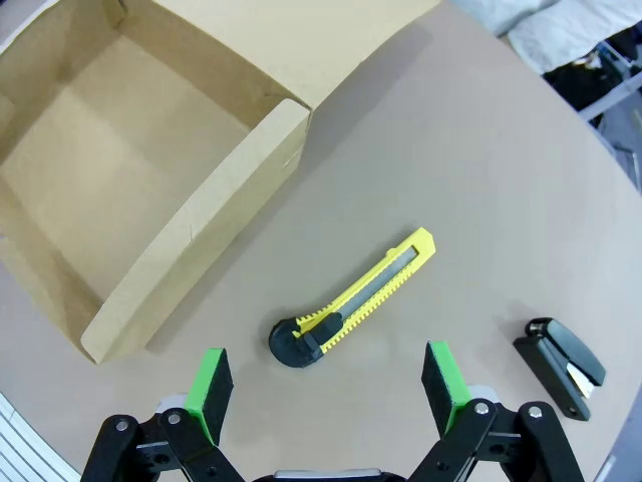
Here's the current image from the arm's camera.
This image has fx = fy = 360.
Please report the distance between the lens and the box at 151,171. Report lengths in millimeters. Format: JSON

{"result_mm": 257}

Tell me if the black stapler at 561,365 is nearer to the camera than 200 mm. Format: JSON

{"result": false}

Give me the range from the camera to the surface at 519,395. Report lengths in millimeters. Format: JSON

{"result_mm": 275}

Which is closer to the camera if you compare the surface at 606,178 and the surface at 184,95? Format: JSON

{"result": "surface at 184,95"}

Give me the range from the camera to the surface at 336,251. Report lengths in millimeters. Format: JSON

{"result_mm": 269}

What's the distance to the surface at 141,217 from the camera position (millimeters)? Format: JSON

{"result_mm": 250}

